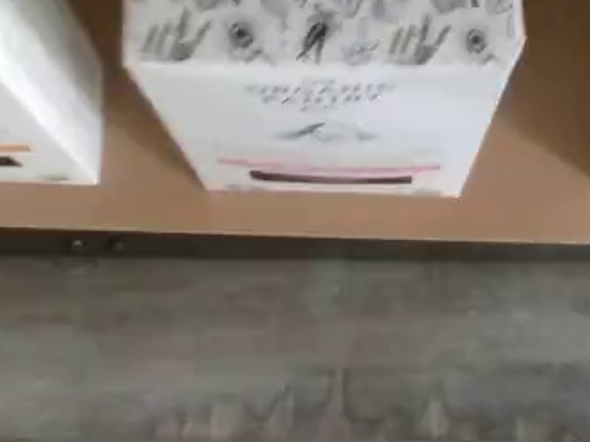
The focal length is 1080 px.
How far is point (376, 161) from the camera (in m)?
0.436
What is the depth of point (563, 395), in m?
0.563
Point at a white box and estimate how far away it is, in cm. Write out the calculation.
Pixel: (325, 24)
Edge pixels: (125, 27), (522, 32)
Apparent span = sqrt((522 - 125)^2 + (32 - 27)^2) = 397 px
True span ≈ 12.0 cm
Distance from the camera = focal length * true span / apparent span = 1080 * 12.0 / 397 = 32.6 cm
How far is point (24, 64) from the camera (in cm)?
38.6
